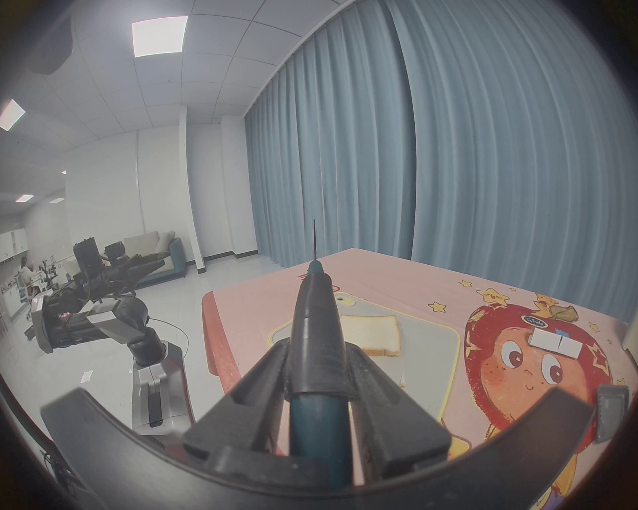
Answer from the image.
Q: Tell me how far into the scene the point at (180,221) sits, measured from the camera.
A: 2.608 meters.
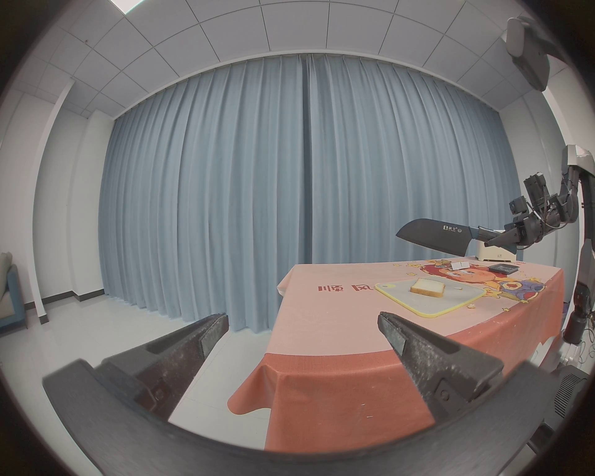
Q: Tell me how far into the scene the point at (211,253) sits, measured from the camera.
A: 1.259 meters.
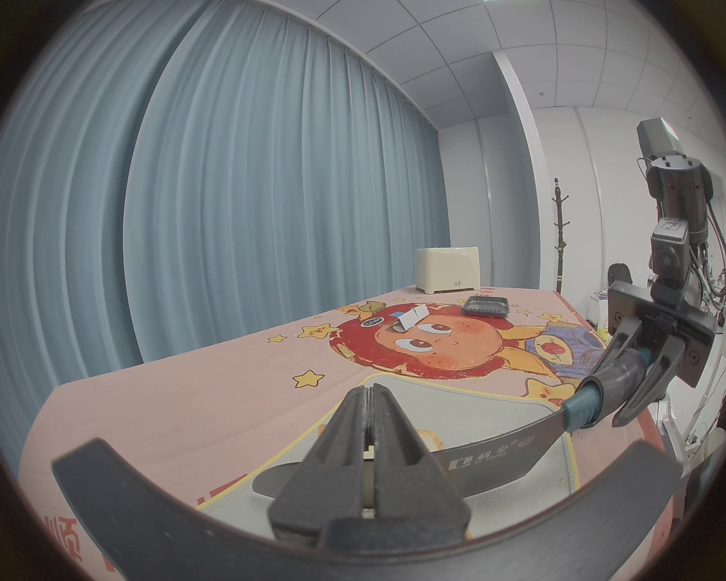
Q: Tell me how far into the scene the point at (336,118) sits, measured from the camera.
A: 1.063 meters.
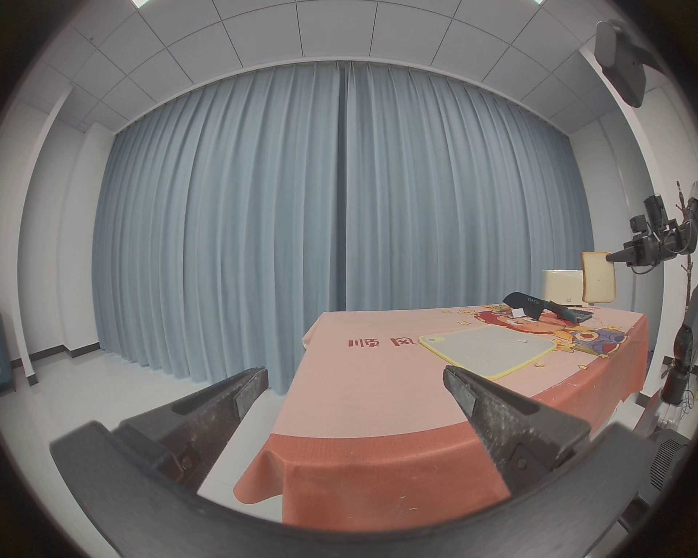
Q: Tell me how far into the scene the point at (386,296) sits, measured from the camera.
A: 1.208 meters.
